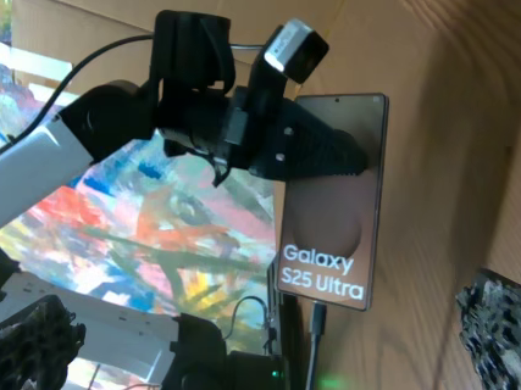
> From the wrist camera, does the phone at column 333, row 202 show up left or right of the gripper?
right
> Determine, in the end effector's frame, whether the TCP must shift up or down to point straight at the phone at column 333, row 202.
down
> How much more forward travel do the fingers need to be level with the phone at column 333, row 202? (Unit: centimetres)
19.3 centimetres
